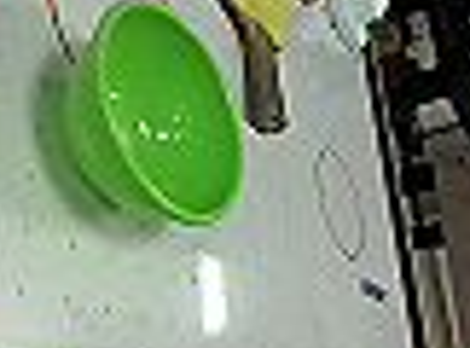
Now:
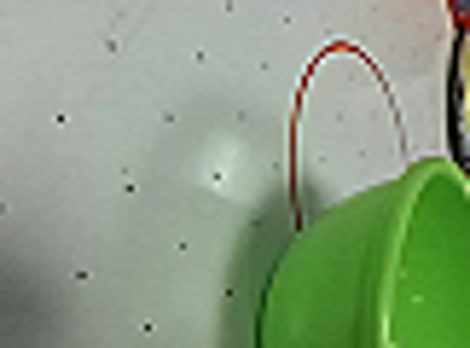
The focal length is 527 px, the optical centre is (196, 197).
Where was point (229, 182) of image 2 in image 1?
[8, 57]
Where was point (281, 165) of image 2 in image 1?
[51, 36]
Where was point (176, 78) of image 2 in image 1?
out of view
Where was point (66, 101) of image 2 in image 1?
out of view
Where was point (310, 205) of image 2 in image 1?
hidden
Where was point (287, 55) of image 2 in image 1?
out of view
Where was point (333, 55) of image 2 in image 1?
out of view
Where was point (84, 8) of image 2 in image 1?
out of view
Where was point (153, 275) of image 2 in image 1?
out of view
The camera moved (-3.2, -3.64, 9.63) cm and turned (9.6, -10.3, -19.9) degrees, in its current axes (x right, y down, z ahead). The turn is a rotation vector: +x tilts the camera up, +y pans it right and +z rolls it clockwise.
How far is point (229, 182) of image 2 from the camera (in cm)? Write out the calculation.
Same point in image 1: (8, 57)
Lens distortion: small
Without the rotation = (8, 57) rotated by (-9.6, 10.3, 19.9) degrees = (152, 115)
Disparity in x = 152 - 229 = -77 px
Pixels from centre = 152 - 196 = -44 px
Depth = (focal length · move right - pixels from centre · move ahead) / disparity = (527 · (-3.2) - (-44) · 9.63) / (-77) = (-1686.4 - (-423.72)) / (-77) = -1262.68 / (-77) = 16.4 cm
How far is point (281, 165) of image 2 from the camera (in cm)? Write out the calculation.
Same point in image 1: (51, 36)
Lens distortion: small
Without the rotation = (51, 36) rotated by (-9.6, 10.3, 19.9) degrees = (195, 109)
Disparity in x = 195 - 281 = -86 px
Pixels from centre = 195 - 196 = -1 px
Depth = (focal length · move right - pixels from centre · move ahead) / disparity = (527 · (-3.2) - (-1) · 9.63) / (-86) = (-1686.4 - (-9.63)) / (-86) = -1676.77 / (-86) = 19.5 cm
